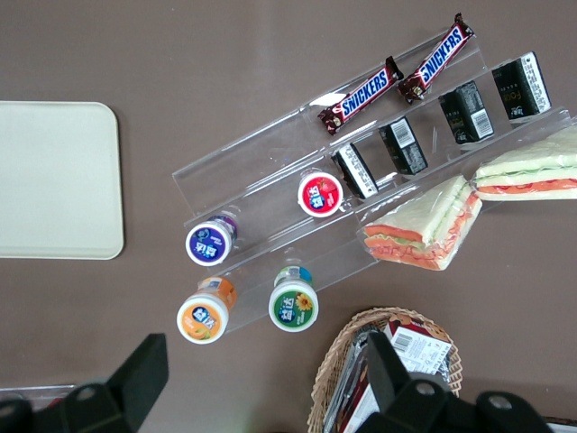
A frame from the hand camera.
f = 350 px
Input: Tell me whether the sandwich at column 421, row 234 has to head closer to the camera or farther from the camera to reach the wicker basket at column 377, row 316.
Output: Farther
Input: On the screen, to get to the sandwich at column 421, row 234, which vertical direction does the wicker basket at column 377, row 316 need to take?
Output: Up
